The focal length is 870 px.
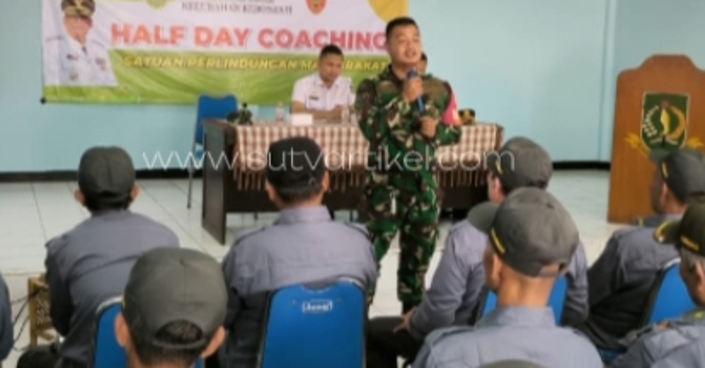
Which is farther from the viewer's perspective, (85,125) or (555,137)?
(555,137)

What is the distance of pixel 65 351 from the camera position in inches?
93.1

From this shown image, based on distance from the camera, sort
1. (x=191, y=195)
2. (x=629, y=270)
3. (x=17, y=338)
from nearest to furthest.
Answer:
(x=629, y=270)
(x=17, y=338)
(x=191, y=195)

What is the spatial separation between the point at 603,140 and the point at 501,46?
174 cm

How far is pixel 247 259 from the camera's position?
8.24 ft

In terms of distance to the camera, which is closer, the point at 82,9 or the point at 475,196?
the point at 475,196

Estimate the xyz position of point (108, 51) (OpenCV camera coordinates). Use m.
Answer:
(-2.33, -1.26, 8.21)

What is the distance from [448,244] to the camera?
2680mm

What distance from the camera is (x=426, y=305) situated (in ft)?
8.82

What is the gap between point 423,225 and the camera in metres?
4.13

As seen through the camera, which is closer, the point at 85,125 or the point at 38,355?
the point at 38,355

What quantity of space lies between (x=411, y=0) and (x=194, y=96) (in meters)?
2.52

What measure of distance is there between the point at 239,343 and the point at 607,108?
27.7 ft

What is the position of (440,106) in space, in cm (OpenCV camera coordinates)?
(43, -38, 426)

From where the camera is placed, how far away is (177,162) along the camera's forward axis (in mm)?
8695

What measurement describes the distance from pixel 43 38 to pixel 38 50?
0.12 meters

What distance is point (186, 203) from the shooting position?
7454 mm

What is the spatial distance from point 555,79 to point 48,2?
219 inches

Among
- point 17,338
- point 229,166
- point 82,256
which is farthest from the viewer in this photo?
point 229,166

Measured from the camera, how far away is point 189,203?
7307 millimetres

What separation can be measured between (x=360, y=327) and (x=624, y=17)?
8.37 metres

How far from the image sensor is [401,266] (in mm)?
4169

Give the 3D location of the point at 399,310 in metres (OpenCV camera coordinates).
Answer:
(0.25, 0.68, 4.64)
